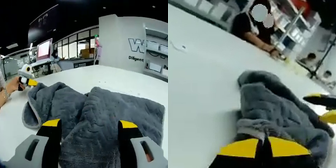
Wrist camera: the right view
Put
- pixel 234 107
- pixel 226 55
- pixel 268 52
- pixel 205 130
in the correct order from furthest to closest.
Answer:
pixel 268 52, pixel 226 55, pixel 234 107, pixel 205 130

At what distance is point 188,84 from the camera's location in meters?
0.252

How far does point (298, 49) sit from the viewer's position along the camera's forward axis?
4984 millimetres

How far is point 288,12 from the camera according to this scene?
3.979 m

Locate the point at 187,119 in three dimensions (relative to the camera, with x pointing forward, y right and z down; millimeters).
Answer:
(183, -77, 43)

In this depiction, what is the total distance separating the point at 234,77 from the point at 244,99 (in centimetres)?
18.0

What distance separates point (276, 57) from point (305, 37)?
384.0cm

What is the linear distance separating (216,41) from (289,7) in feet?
11.374

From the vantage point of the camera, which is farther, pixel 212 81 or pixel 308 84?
pixel 308 84

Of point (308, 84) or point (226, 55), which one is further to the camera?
point (308, 84)

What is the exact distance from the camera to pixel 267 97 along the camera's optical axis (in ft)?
0.808

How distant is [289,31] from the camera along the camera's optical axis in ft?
12.151

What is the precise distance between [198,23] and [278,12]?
2804 millimetres

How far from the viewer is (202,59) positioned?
38.5 cm

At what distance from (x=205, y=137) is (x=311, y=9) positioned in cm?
580.7

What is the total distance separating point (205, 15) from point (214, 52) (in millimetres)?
1960

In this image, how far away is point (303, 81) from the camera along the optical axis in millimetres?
1278

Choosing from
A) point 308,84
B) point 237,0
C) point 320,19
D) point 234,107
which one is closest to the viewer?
point 234,107

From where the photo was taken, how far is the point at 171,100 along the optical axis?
0.192 metres

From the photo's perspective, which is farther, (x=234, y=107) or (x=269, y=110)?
(x=234, y=107)

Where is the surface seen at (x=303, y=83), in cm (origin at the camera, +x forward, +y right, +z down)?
(119.7, 38.4, -0.2)

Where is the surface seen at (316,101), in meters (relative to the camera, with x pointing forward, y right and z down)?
(0.427, 0.176, 0.050)

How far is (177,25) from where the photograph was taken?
19.94 inches
